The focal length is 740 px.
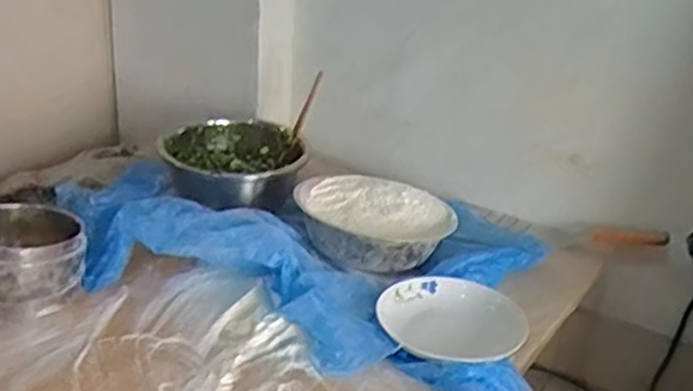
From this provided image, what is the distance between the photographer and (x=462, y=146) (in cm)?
130.4

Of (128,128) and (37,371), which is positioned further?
(128,128)

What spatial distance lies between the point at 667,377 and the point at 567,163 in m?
0.40

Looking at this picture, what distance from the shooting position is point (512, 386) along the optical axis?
34.28 inches

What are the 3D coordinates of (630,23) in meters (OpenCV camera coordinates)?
(0.441, -0.267, 1.145)

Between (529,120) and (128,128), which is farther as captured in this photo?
(128,128)

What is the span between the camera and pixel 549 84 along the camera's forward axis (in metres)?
1.22

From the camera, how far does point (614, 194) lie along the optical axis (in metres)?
1.21

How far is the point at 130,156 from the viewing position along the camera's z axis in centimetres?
143.2

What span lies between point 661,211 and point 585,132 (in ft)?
0.57

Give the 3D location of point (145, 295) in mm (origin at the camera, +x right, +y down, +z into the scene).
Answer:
(-279, 139, 1024)

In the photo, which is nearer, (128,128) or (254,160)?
(254,160)

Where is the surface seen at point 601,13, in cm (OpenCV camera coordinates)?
(40.2, -28.7, 116.3)

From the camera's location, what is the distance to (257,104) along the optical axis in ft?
4.64

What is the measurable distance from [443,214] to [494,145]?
0.694 feet

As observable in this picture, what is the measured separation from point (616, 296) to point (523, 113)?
35.7 centimetres

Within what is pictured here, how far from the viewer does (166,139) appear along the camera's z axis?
48.82 inches

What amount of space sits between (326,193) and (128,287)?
33.1cm

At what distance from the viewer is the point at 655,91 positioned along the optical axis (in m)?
1.14

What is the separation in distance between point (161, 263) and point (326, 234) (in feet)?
0.81

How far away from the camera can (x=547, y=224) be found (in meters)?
1.29

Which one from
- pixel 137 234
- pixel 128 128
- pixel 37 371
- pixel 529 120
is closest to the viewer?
pixel 37 371

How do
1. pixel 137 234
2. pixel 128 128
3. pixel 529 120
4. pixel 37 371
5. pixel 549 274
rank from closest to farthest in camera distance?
pixel 37 371
pixel 137 234
pixel 549 274
pixel 529 120
pixel 128 128
